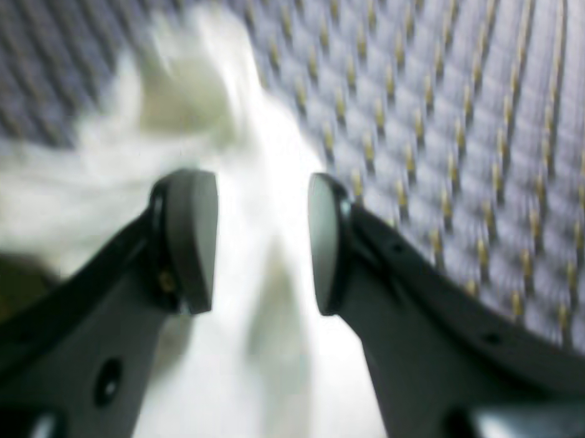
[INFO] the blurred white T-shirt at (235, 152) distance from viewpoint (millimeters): 210
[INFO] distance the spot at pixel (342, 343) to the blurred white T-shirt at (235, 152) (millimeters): 129
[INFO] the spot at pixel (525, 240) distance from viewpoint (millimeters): 225
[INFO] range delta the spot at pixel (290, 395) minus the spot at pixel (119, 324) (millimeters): 117
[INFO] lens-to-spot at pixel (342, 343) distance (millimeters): 194
